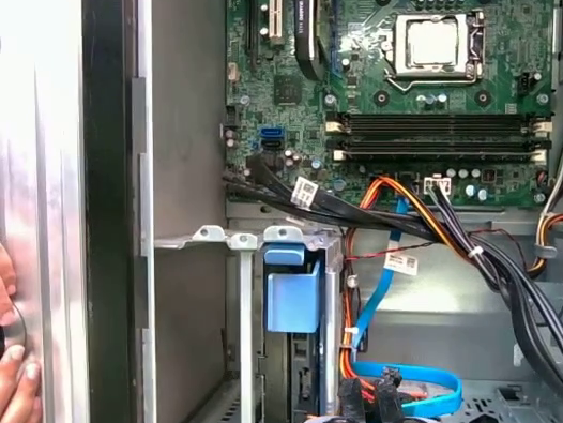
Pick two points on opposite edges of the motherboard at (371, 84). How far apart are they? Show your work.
True size ≈ 24.2 cm
Opposite edges: (227, 82), (551, 88)
Size in pixels = sqrt((551 - 227)^2 + (88 - 82)^2) = 324 px
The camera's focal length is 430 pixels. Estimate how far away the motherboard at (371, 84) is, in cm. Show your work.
Depth = focal length * true size / size in pixels = 430 * 24.2 / 324 = 32.1 cm
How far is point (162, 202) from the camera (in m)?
0.24
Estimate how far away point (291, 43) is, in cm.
32.1
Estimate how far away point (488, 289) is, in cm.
33.9
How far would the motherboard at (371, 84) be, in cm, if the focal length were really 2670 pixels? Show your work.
Depth = focal length * true size / size in pixels = 2670 * 24.2 / 324 = 199.4 cm
